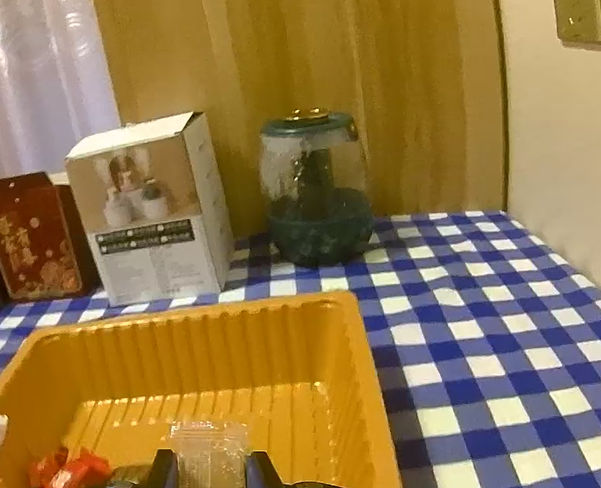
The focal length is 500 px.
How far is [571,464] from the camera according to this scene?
11.19 inches

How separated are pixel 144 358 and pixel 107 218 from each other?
0.643 feet

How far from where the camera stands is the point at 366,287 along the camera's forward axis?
536mm

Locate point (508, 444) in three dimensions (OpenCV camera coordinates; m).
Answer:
(0.148, 0.128, 0.310)

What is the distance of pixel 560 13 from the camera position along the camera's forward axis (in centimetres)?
47.2

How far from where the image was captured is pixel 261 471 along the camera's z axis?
10.8 centimetres

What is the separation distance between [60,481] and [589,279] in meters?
0.558

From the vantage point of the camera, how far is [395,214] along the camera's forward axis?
27.94 inches

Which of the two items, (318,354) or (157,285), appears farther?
(157,285)

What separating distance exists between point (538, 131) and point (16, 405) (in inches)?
25.35

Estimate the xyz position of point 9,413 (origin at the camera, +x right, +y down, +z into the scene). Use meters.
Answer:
(-0.212, 0.119, 0.313)

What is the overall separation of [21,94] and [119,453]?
140.3 cm

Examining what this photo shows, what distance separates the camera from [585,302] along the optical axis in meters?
0.464

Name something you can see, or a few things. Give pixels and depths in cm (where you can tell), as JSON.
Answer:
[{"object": "clear-wrapped biscuit", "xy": [210, 470]}, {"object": "red snacks", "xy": [65, 470], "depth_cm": 28.2}]

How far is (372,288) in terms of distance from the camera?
1.753 feet

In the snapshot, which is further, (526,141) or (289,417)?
(526,141)

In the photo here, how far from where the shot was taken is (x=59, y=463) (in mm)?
305

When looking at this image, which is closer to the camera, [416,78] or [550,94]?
[550,94]
